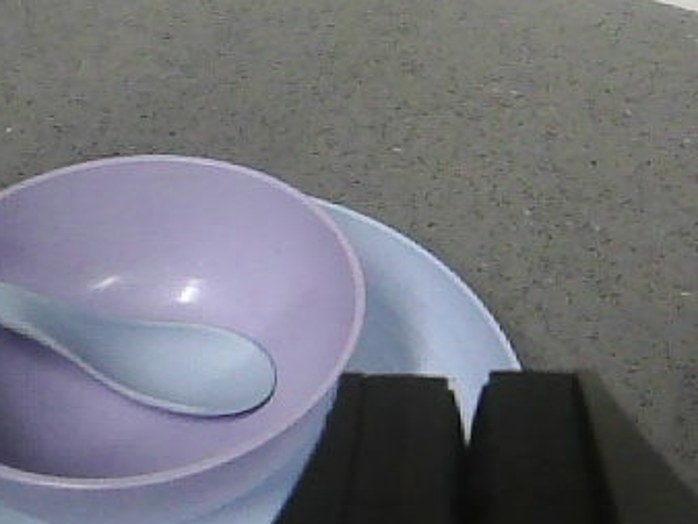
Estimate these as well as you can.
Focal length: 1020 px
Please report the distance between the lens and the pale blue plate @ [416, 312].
The camera is 37.3 cm from the pale blue plate @ [416, 312].
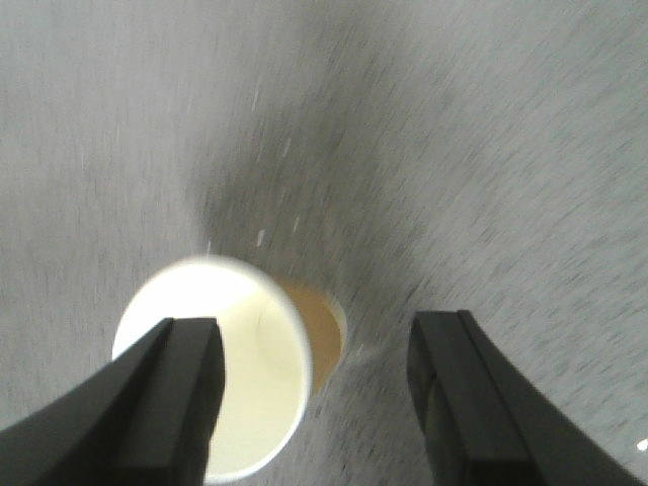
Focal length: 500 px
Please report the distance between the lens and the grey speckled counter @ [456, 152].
The camera is 31.9 cm from the grey speckled counter @ [456, 152].
